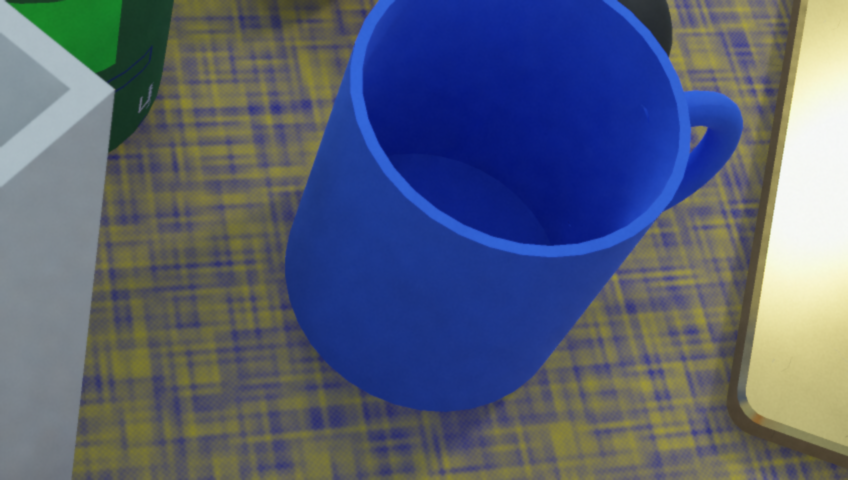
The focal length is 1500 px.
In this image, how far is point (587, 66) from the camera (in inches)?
16.63

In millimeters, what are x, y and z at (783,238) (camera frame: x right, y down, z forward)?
(118, 0, 492)

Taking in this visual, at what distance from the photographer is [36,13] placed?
37.4 cm

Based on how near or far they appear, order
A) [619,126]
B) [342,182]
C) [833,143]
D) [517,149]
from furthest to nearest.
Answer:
1. [833,143]
2. [517,149]
3. [619,126]
4. [342,182]

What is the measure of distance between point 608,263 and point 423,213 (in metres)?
0.053

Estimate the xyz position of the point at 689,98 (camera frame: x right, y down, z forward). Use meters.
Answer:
(0.072, -0.038, 0.409)

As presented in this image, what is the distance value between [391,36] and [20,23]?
197 mm

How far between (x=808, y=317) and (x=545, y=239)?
0.287 ft

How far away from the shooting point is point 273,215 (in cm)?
46.4

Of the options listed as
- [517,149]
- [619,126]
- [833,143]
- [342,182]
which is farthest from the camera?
[833,143]

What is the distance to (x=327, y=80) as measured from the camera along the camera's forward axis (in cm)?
49.2

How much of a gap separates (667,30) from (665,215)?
0.063 metres

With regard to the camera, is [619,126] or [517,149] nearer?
[619,126]

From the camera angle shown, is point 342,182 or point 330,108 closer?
point 342,182

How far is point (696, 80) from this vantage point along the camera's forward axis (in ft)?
1.738

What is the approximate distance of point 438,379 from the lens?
1.394ft

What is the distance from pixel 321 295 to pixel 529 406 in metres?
0.076

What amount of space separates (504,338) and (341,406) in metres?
0.063

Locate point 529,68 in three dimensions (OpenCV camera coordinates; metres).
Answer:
(0.031, -0.050, 0.436)

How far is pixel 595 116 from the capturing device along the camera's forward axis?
0.432m

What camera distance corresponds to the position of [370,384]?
0.439m

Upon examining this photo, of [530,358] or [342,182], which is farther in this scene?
[530,358]

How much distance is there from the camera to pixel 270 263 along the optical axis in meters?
0.456
